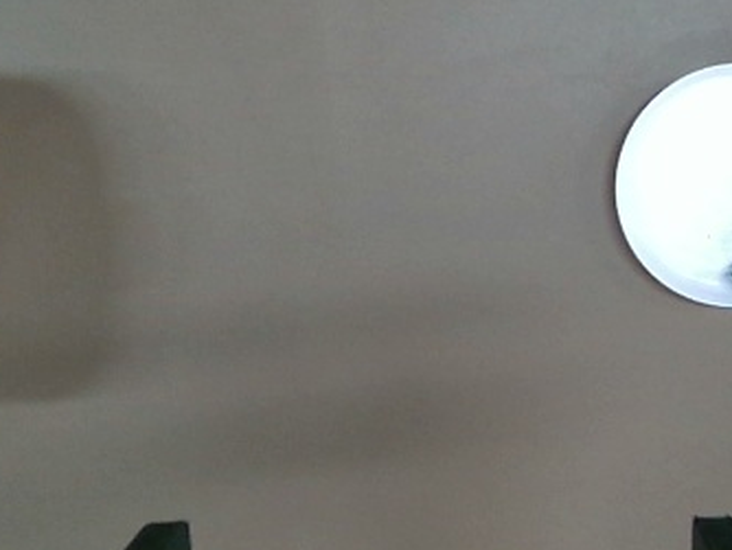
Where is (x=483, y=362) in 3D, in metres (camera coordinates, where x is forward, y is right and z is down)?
(0.673, 0.094, 0.069)

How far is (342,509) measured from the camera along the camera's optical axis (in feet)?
2.332

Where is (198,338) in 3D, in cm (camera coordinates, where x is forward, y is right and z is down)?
(70.5, -13.0, 4.9)

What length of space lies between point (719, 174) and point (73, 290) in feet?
1.691

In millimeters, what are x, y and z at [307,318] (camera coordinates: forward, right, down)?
(688, -44, 34)

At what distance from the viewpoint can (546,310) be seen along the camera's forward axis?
0.658 meters

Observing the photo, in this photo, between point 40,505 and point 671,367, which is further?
point 40,505

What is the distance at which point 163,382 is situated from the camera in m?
0.715

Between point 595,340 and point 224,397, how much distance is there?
299 mm

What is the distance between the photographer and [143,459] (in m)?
0.728

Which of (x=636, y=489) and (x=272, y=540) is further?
(x=272, y=540)

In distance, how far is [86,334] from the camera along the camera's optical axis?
71.8cm

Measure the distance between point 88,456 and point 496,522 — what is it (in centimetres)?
33.5

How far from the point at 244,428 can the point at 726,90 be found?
463 mm

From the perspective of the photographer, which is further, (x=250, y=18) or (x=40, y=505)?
(x=40, y=505)

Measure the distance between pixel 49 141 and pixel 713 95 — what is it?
1.686 feet

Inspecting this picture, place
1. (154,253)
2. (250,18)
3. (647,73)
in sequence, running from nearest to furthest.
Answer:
(647,73) → (250,18) → (154,253)

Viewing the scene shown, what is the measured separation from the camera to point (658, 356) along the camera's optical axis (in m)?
0.650

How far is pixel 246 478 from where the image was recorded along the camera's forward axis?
71.8 centimetres

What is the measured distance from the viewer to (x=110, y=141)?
689 millimetres

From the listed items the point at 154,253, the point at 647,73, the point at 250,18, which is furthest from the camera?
the point at 154,253

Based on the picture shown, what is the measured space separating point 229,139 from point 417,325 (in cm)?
20.6

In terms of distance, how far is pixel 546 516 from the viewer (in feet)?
2.250
